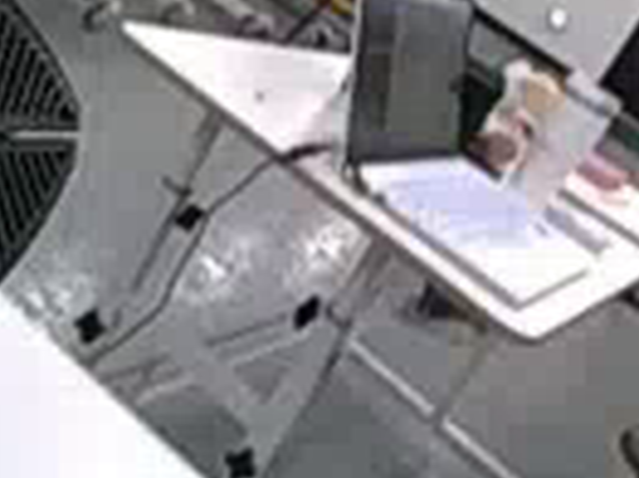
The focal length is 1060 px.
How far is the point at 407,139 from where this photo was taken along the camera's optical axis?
129.3cm

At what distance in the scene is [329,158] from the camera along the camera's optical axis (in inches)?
44.57

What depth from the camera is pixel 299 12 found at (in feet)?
17.993

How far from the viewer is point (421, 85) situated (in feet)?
4.262

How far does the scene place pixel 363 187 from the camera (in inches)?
44.34

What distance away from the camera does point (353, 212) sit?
1093 mm

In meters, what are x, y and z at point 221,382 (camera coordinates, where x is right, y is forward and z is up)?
(-0.115, 1.328, -0.172)

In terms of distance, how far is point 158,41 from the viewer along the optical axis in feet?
4.148

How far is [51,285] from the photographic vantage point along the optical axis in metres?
2.131

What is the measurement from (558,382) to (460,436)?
0.960 m

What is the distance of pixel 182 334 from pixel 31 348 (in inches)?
35.56

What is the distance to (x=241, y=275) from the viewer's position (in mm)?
2697

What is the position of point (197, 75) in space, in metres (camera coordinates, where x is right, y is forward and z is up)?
(-0.137, 1.216, 0.189)

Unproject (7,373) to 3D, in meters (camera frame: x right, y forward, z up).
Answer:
(-0.129, 0.463, -0.055)
